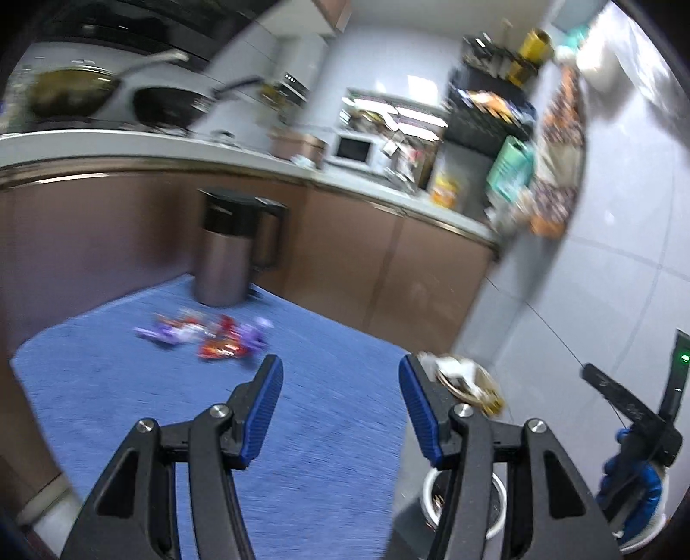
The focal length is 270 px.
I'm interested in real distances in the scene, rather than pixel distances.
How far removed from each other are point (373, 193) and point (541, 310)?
0.835 metres

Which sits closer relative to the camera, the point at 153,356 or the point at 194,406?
the point at 194,406

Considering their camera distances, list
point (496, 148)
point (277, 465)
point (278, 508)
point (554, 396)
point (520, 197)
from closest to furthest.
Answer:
point (278, 508), point (277, 465), point (554, 396), point (520, 197), point (496, 148)

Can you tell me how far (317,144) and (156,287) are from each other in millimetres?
1252

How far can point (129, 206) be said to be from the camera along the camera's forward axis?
382mm

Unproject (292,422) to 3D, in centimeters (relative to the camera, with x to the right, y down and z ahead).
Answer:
(-6.8, 18.4, 32.9)

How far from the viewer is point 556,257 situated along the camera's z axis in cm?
70.8

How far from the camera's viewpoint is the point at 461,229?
1.043 metres

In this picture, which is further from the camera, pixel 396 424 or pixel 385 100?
pixel 385 100

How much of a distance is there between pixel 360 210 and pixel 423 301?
508 mm

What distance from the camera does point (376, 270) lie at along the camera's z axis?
1206mm

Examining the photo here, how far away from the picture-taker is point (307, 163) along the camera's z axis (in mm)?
1174

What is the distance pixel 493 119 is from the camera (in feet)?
2.764

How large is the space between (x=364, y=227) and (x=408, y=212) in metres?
0.208

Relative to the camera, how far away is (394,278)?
119.2 cm

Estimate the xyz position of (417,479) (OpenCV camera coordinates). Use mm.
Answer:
(256, 646, 701)

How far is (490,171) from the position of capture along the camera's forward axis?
1.347 metres

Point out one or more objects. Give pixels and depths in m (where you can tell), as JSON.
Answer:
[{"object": "bright window", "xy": [400, 104]}, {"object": "blue-covered table", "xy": [328, 412], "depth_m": 0.364}, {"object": "pale counter", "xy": [128, 144]}]
